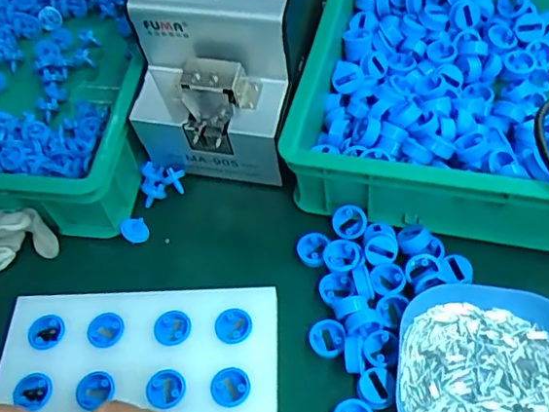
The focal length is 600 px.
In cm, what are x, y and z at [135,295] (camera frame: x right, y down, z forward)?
(-10.8, 6.9, 46.4)

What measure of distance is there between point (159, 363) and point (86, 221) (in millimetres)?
161

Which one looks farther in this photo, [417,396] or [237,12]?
[237,12]

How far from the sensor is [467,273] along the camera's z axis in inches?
18.03

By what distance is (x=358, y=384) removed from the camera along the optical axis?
1.366 feet

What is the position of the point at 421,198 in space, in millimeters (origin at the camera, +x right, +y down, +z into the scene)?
(112, -6, 454)

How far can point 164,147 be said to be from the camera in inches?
20.28

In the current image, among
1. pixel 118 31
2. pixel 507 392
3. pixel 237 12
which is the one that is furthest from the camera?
pixel 118 31

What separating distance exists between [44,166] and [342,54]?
29.2cm

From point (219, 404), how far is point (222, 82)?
23.9 centimetres

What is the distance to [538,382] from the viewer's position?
407 mm

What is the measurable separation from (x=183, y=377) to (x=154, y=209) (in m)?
0.166

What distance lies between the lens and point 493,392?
1.335ft

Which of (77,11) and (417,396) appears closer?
(417,396)

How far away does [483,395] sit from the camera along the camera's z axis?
406mm

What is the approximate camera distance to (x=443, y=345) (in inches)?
16.90

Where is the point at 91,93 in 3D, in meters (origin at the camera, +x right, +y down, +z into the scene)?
(-0.191, -0.117, 0.626)

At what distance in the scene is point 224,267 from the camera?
0.483 metres

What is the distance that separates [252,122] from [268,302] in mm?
141

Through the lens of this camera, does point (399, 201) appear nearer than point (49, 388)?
No

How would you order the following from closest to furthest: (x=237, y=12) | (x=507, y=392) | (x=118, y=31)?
(x=507, y=392), (x=237, y=12), (x=118, y=31)

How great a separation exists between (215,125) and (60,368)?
21.6cm

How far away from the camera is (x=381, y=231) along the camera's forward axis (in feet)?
1.559
